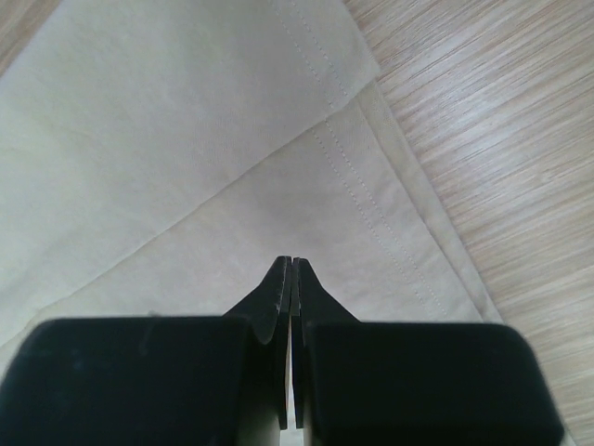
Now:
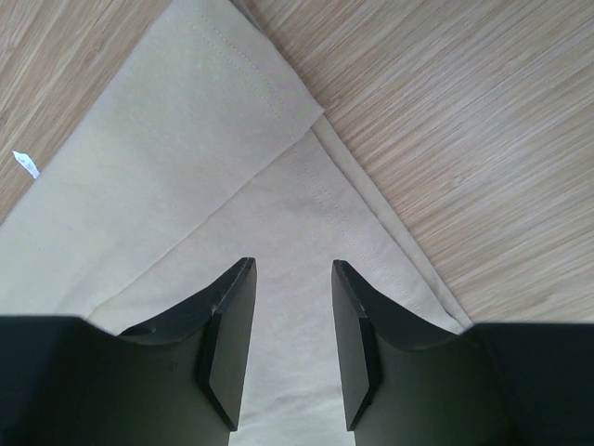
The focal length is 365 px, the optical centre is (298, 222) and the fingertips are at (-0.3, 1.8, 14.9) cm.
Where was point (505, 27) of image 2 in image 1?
out of view
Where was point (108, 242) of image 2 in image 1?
[58, 229]
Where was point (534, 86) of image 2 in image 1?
out of view
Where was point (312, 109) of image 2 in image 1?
[366, 67]
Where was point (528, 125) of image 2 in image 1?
out of view
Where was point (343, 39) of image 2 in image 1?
out of view
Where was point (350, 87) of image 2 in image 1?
[429, 35]
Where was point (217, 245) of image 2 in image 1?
[208, 243]
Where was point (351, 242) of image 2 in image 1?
[385, 250]
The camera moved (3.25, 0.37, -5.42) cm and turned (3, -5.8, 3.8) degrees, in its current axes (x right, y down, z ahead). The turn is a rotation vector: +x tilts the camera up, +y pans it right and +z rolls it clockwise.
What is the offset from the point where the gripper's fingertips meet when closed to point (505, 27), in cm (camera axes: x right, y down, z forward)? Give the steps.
Match in image 1: out of view, so can't triangulate
Estimated depth ≈ 16.2 cm
Right of the camera ≈ 9.3 cm
Down from the camera ≈ -8.8 cm
Offset = (right, down, depth) - fingertips = (9.3, -8.8, 16.2) - (-0.3, 1.8, 14.9) = (9.6, -10.6, 1.3) cm
If I closed now, would that point be between the fingertips? no
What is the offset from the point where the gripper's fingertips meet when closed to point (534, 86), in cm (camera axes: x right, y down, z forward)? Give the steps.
Match in image 1: out of view, so can't triangulate
Estimated depth ≈ 16.9 cm
Right of the camera ≈ 11.1 cm
Down from the camera ≈ -6.4 cm
Offset = (right, down, depth) - fingertips = (11.1, -6.4, 16.9) - (-0.3, 1.8, 14.9) = (11.4, -8.2, 2.0) cm
If I closed now, would that point be between the fingertips? no
